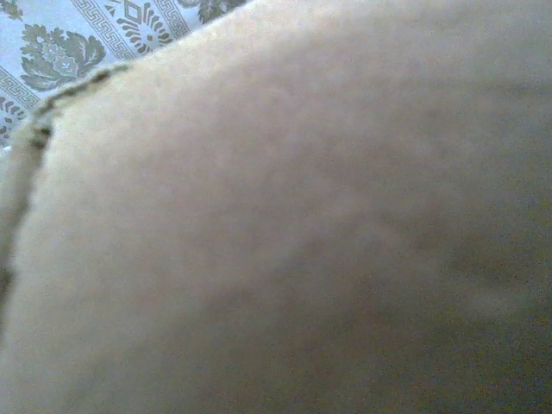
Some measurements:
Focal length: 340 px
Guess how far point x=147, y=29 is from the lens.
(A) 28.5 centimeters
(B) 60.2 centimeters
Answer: A
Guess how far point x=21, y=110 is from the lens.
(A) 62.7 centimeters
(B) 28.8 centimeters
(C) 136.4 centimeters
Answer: B
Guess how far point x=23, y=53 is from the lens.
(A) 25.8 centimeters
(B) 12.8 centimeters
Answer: A
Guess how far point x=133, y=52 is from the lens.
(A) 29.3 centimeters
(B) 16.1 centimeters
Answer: A
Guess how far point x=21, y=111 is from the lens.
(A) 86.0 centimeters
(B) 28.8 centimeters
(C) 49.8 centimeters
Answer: B
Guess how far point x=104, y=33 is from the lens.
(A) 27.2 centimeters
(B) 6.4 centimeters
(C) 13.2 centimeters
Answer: A
